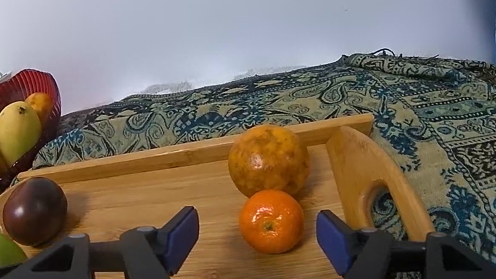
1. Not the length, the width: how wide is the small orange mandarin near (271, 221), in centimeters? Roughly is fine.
approximately 4 cm
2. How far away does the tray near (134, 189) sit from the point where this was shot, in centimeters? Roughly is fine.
approximately 25 cm
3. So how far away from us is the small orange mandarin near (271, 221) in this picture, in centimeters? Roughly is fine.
approximately 16 cm
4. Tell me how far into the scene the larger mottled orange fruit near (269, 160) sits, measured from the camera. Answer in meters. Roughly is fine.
approximately 0.19 m
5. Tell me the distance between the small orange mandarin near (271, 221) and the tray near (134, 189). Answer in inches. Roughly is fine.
approximately 6 in
